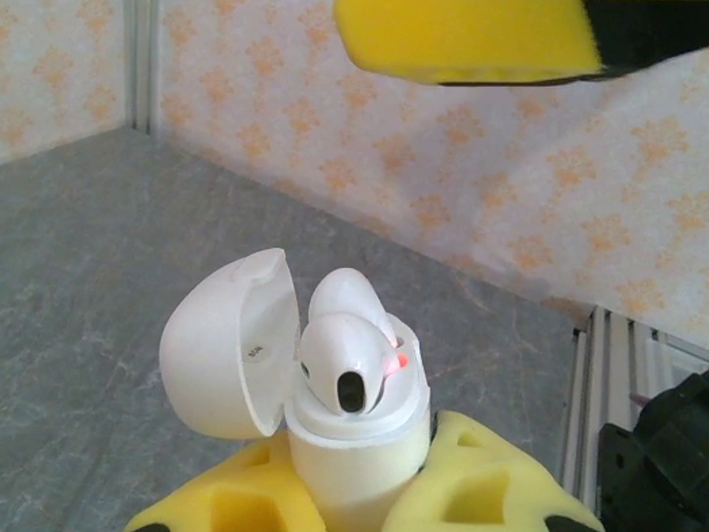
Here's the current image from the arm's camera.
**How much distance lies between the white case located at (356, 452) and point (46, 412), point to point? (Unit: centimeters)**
40.7 cm

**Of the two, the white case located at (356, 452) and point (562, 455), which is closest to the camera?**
The white case located at (356, 452)

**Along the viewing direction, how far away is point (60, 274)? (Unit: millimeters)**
514 mm

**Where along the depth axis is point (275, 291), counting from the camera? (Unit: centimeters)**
8.4 cm

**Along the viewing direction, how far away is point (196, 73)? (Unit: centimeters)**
77.4 cm

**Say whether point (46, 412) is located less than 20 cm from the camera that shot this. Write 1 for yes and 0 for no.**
0

